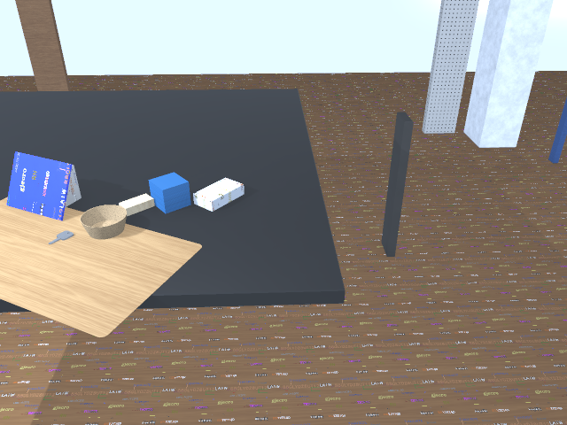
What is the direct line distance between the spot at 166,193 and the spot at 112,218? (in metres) 0.112 metres
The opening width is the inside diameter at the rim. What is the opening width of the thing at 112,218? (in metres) 0.081 metres
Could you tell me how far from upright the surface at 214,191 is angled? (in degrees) 90°
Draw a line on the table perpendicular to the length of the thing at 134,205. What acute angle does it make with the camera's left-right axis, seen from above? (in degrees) 47°
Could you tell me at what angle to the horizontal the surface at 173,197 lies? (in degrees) 90°
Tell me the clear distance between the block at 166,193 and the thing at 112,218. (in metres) 0.074 metres
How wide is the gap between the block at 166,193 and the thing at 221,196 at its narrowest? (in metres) 0.006 metres
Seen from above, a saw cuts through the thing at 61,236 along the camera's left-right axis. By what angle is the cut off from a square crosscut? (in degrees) 33°
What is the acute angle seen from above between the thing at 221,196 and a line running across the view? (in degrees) 52°
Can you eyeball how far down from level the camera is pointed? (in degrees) 30°
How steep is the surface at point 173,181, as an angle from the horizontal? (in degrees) 1°
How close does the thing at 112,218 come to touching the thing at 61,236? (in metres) 0.024 metres
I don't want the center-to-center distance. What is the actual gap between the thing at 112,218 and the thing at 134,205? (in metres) 0.019 metres
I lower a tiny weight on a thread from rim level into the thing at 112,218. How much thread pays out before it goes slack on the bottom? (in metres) 0.029 metres
